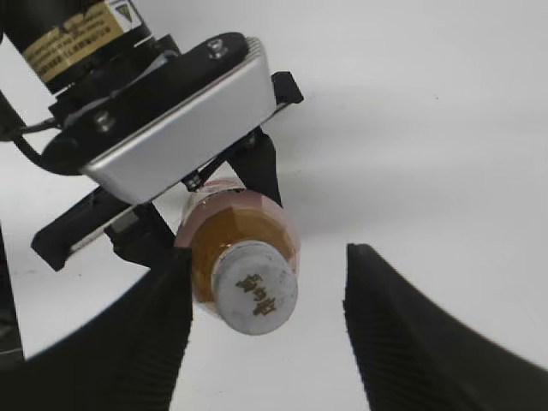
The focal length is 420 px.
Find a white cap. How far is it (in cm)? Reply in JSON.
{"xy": [255, 288], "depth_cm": 12.2}
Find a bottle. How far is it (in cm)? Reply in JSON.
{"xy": [217, 231], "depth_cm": 15.3}
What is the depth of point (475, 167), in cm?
37.5
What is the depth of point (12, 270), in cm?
33.0
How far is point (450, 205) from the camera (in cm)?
37.3
